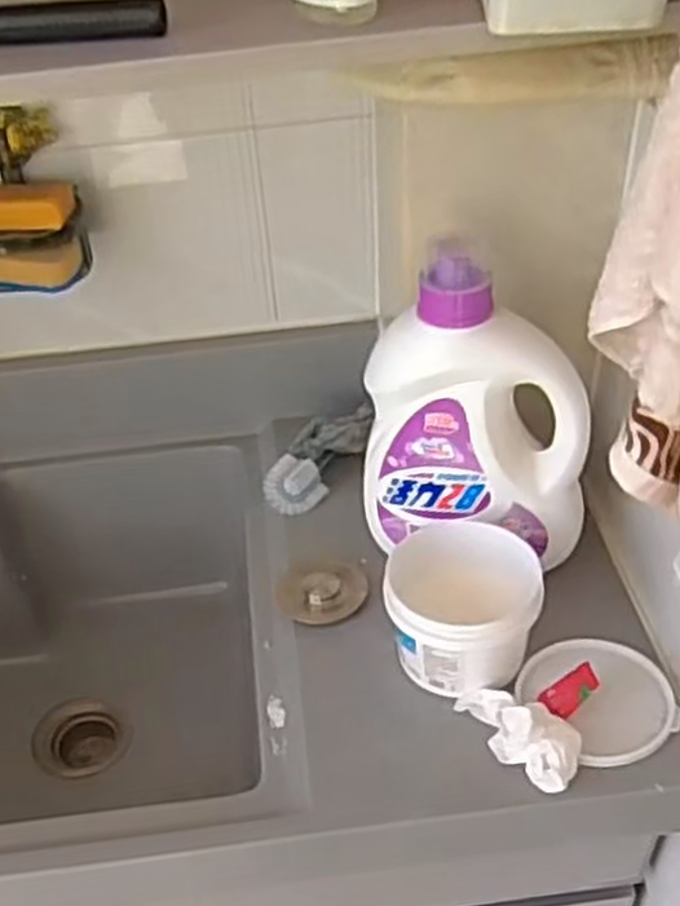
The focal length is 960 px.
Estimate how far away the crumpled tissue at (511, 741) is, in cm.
76.5
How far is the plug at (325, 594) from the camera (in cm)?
90.9
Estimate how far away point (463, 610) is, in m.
0.763
